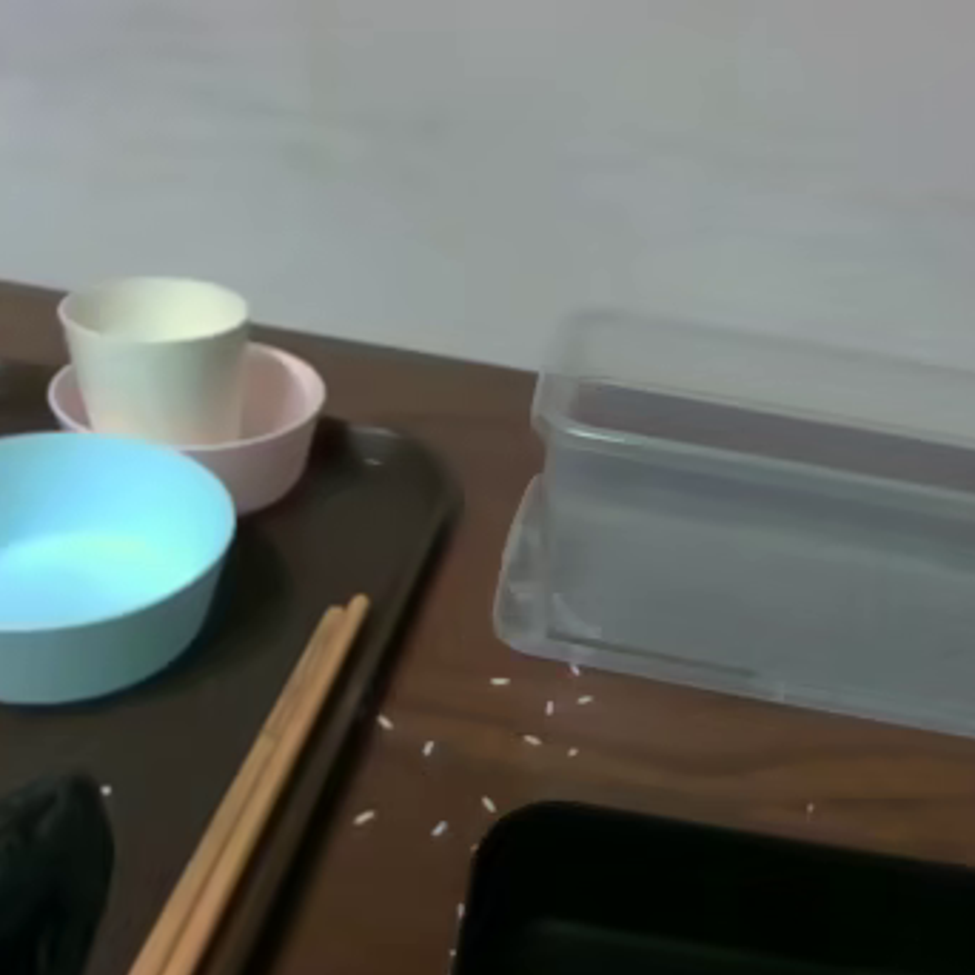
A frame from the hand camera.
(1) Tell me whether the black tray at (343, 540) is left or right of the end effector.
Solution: Pretty sure it's left.
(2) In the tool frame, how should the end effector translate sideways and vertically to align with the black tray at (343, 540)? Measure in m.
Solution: To center the black tray at (343, 540) on the tool axis, the gripper moves 0.09 m left and 0.12 m down.
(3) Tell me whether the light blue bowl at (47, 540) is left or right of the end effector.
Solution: Pretty sure it's left.
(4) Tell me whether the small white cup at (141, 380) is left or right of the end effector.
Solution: Pretty sure it's left.
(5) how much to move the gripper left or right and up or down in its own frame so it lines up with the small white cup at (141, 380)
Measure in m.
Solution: Move the gripper 0.17 m left and 0.04 m down.
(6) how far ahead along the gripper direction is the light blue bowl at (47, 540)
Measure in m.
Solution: 0.25 m in the pointing direction.
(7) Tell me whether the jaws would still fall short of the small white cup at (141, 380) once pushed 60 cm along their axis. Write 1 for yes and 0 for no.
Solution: 0
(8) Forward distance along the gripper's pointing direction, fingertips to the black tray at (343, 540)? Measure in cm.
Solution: Around 30 cm forward.
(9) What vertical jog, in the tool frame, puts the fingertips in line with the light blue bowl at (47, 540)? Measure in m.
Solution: Move the gripper 0.09 m down.
